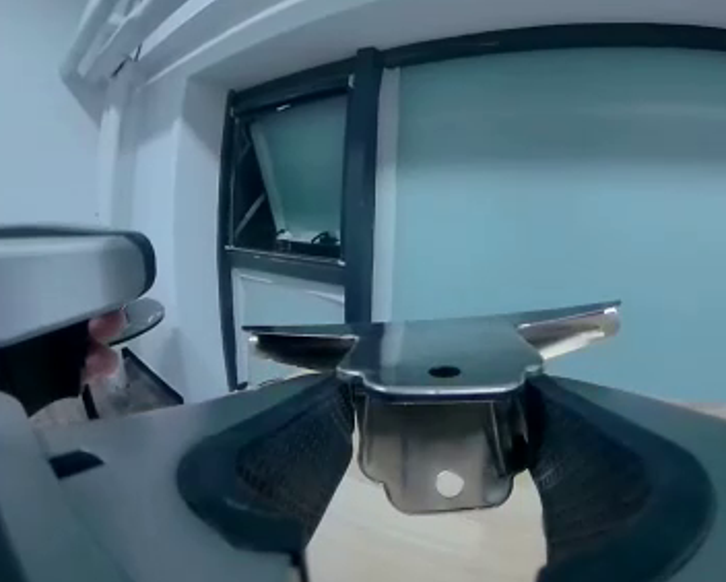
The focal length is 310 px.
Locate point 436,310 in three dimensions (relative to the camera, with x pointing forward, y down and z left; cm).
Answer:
(114.9, 7.8, -26.8)

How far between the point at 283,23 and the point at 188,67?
2.431 ft

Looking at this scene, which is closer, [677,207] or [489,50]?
[677,207]

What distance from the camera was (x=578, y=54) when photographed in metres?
0.650

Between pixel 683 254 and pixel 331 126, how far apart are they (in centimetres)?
147.9

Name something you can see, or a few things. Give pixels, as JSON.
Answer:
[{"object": "metal bracket", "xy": [444, 360]}]

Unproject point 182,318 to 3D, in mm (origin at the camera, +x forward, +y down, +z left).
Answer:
(1614, 169, 942)

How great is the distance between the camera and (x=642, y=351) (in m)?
0.758

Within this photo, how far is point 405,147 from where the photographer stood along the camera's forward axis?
1081 mm

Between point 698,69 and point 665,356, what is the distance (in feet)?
3.110

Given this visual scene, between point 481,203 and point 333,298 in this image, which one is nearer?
point 481,203

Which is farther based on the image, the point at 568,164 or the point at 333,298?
the point at 333,298

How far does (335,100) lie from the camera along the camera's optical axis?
123.8cm

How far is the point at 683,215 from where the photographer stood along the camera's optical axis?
599mm

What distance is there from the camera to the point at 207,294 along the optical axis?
66.46 inches

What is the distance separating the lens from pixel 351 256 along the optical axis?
1.195m

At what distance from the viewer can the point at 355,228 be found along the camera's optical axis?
116.0 cm

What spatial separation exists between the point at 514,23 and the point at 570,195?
23.48 inches
